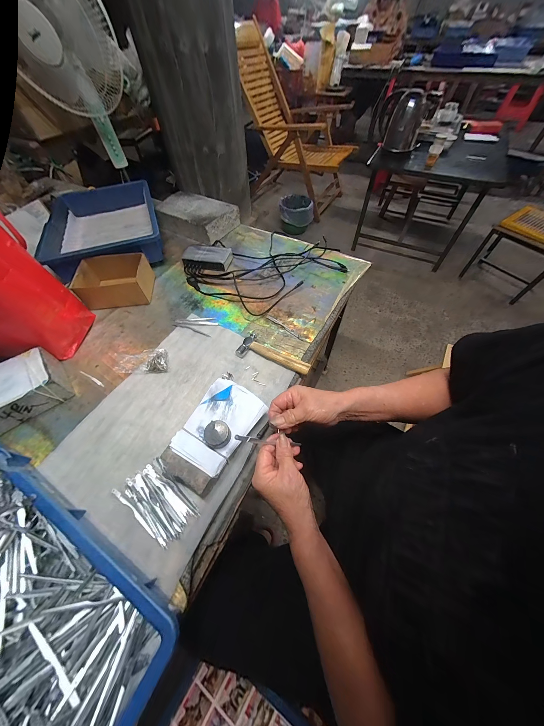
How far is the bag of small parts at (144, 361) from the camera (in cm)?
48.7
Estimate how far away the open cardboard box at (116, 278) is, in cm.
59.5
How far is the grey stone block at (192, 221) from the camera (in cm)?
78.2
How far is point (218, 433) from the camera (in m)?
0.352
